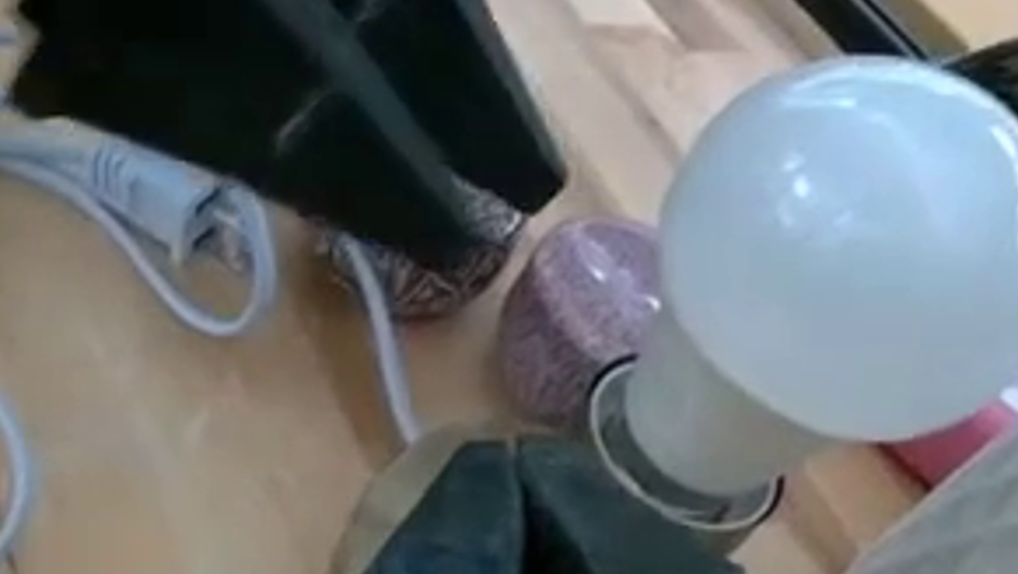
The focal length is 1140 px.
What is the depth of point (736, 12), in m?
0.500
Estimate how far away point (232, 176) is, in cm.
19.0
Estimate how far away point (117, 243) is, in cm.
29.6
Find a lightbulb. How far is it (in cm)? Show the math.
Location: (865, 222)
Edge pixels: (768, 83), (885, 439)
Size in the image = sqrt((885 - 768)^2 + (439 - 83)^2) = 375 px
True size: about 5.2 cm
Depth = focal length * true size / size in the image = 1140 * 5.2 / 375 = 15.8 cm
